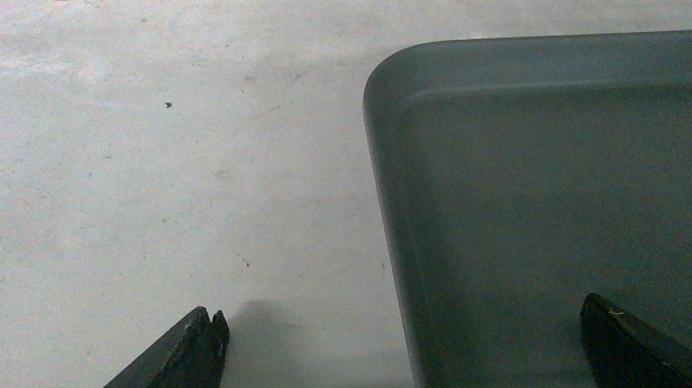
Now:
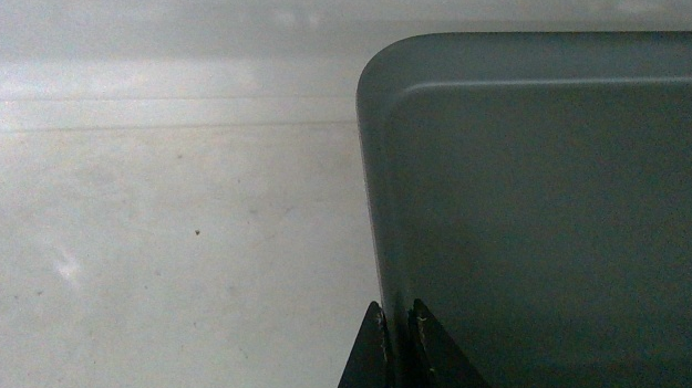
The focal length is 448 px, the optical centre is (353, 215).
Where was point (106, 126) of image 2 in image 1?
out of view
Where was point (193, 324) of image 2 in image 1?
[162, 221]
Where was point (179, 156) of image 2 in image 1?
[143, 20]
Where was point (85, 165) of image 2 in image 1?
[9, 31]
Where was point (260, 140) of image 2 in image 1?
[254, 1]
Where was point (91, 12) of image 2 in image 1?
out of view
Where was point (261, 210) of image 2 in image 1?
[260, 77]
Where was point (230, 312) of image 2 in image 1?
[220, 203]
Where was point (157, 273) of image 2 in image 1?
[108, 156]
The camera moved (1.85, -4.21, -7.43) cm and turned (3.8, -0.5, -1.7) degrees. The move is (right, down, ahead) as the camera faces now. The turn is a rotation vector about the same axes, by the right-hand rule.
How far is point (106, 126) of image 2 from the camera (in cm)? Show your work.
Match in image 1: out of view, so can't triangulate
Depth ~ 30.4 cm
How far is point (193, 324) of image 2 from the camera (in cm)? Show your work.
Match in image 1: (162, 221)
Lens distortion: small
Without the rotation = (162, 221) rotated by (-3.8, 0.5, 1.7) degrees = (166, 245)
Parallax in y = 245 - 324 = -79 px
Pixels from centre = 245 - 215 = 30 px
Depth = (focal length * move down - pixels from centre * move ahead) / parallax = (448 * (-4.21) - 30 * (-7.43)) / (-79) = (-1886.08 - (-222.9)) / (-79) = -1663.18 / (-79) = 21.1 cm
